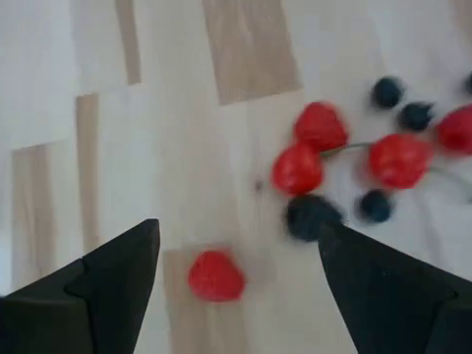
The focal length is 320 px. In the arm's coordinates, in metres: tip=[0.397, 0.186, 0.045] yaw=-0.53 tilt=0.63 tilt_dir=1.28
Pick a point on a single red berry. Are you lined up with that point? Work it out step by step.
Single red berry: at (213, 273)
Where the gripper would land if lowered vertically: (250, 240)
Offset right in the picture ≈ -0.016 m
Offset up in the picture ≈ -0.015 m
Picture right, in the arm's axes = (cos(yaw), sin(yaw)) = (cos(-0.53), sin(-0.53)) = (0.863, -0.506)
Picture up, in the arm's axes = (-sin(yaw), cos(yaw)) = (0.506, 0.863)
Move = offset right × picture right + offset up × picture up = -0.016 × (0.863, -0.506) + (-0.015) × (0.506, 0.863) = (-0.021, -0.005) m
Goal = tip + move = (0.397, 0.186) + (-0.021, -0.005) = (0.376, 0.181) m
Distance to move = √((-0.021)² + (-0.005)²) = 0.022 m
Lined up (within 0.02 m)? 0.022 ≥ 0.02, so no
